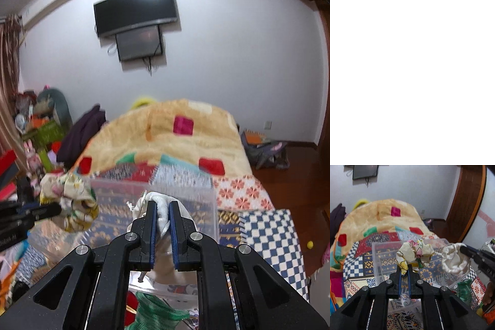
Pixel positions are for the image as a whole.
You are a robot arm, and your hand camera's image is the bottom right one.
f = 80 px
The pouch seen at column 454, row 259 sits 17.3 centimetres from the camera.
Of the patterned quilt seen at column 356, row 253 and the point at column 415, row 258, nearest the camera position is the point at column 415, row 258.
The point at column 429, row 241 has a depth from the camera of 26.9 centimetres.
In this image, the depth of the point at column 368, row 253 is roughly 23.6 centimetres.
